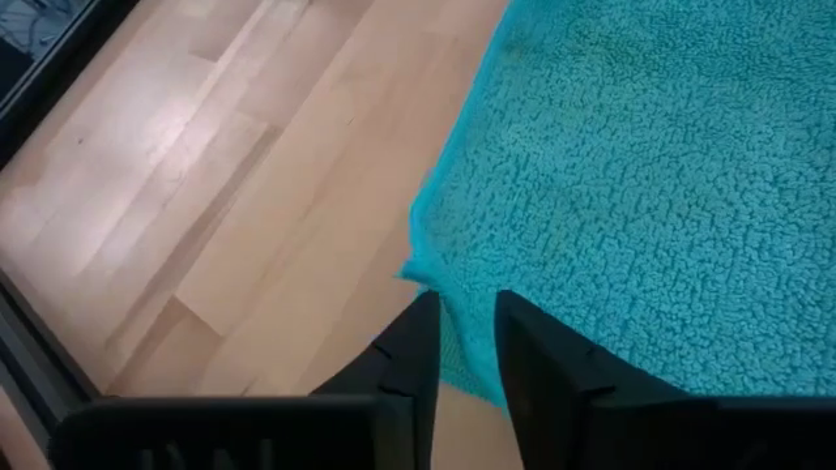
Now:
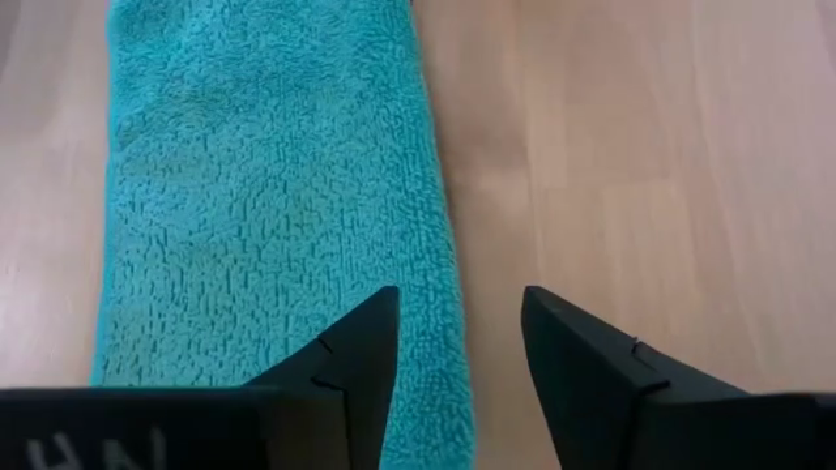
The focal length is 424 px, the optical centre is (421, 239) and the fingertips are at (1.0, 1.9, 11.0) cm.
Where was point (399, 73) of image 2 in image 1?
out of view
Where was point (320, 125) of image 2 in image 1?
[752, 128]
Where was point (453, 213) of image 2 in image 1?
out of view
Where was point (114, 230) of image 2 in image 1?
[472, 125]
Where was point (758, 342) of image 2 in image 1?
out of view
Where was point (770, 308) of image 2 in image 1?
out of view
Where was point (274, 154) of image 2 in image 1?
[680, 134]
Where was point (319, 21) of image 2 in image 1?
[789, 11]
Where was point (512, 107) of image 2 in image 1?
out of view
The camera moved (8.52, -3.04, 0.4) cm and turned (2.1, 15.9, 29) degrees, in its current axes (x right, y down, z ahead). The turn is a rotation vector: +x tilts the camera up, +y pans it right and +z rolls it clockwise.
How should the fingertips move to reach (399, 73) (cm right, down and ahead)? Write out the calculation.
Same point in image 1: out of view, so can't triangulate
Depth by eye ≈ 17.1 cm
Right of the camera = (x - centre x) × depth / focal length = (399 - 421) × 17.1 / 424 = -0.9 cm
Down from the camera = (y - centre y) × depth / focal length = (73 - 239) × 17.1 / 424 = -6.7 cm
From the fingertips = (right, down, depth) - fingertips = (-0.9, -6.7, 17.1) - (1.0, 1.9, 11.0) = (-1.9, -8.6, 6.1) cm
Between the fingers? no
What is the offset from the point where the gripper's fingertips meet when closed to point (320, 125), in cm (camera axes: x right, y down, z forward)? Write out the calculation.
Same point in image 1: (752, 128)
Lens distortion: small
With the camera's turn undone = (752, 128) rotated by (-2.1, -15.9, -29) degrees = (521, 59)
Parallax in x = 521 - 320 = 201 px
Pixels from centre = 521 - 421 = 100 px
Depth = (focal length × move right - pixels from centre × move ahead) / parallax = (424 × 8.52 - 100 × 0.4) / 201 = (3612.48 - 40) / 201 = 3572.48 / 201 = 17.8 cm
Right of the camera = (x - centre x) × depth / focal length = (320 - 421) × 17.8 / 424 = -4.2 cm
Down from the camera = (y - centre y) × depth / focal length = (125 - 239) × 17.8 / 424 = -4.8 cm
From the fingertips = (right, down, depth) - fingertips = (-4.2, -4.8, 17.8) - (1.0, 1.9, 11.0) = (-5.2, -6.7, 6.8) cm
Between the fingers? no
